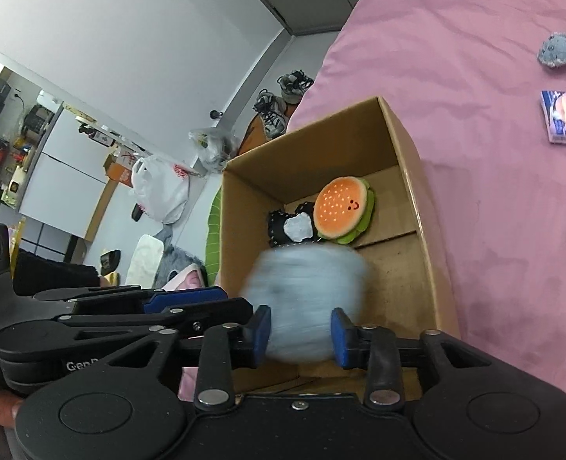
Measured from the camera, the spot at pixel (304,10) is 115.6 centimetres away.
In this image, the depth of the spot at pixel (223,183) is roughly 25.9 centimetres.
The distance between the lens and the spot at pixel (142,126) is 106.3 centimetres.
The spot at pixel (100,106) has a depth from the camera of 90.6 centimetres.
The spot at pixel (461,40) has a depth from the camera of 25.3 centimetres.
